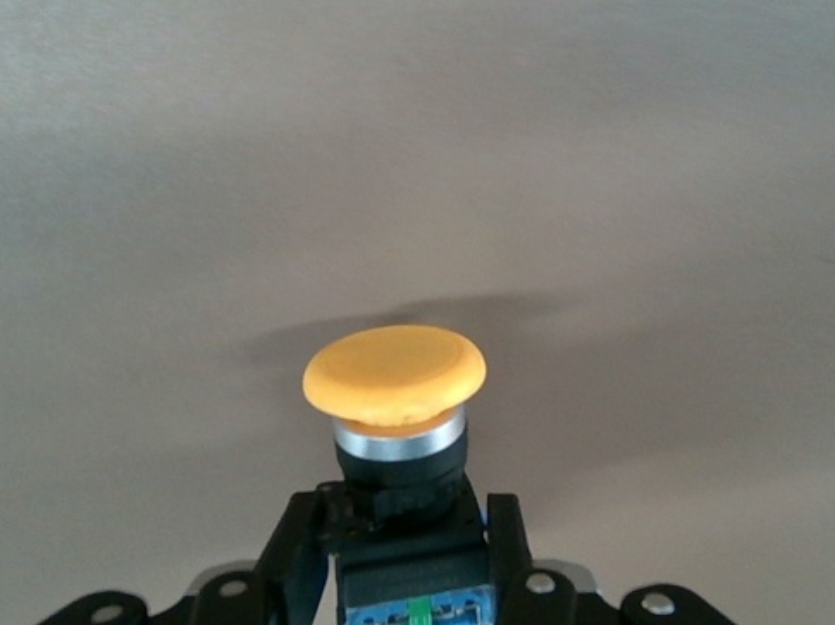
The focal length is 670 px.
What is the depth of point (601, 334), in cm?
18.3
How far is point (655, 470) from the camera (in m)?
0.20
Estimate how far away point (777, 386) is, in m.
0.19
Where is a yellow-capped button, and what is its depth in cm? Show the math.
Pixel: (398, 374)
Opposite edges: (303, 377), (484, 377)
Size in the image = 484 - 303 = 181 px
Real size: about 3.9 cm
Distance from the camera = focal length * real size / size in the image = 670 * 3.9 / 181 = 14.4 cm
